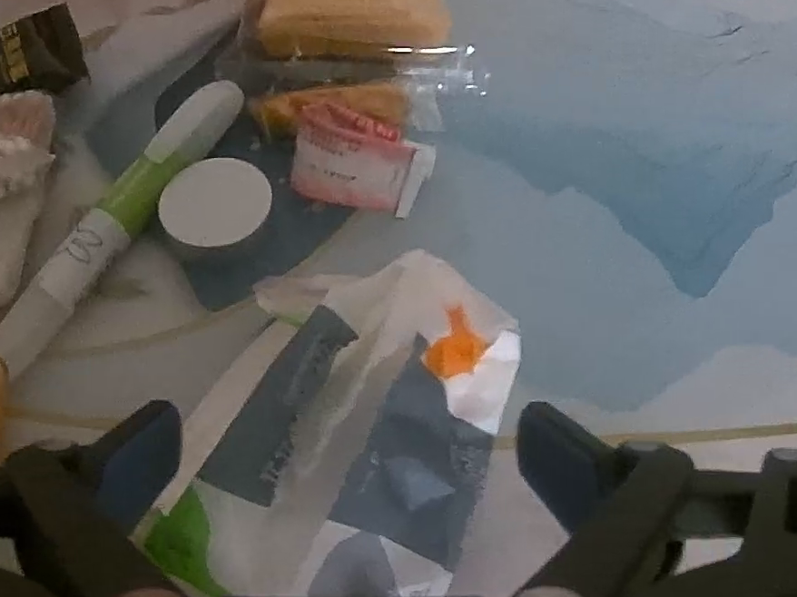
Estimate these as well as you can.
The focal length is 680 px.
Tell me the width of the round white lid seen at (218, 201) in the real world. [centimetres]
About 3.9 centimetres across.
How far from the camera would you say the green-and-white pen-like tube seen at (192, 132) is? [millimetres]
I'd say 236 millimetres.
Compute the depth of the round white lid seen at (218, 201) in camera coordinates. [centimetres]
Approximately 22.4 centimetres.
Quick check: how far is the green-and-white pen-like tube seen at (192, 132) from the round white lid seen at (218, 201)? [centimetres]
About 3.1 centimetres apart.
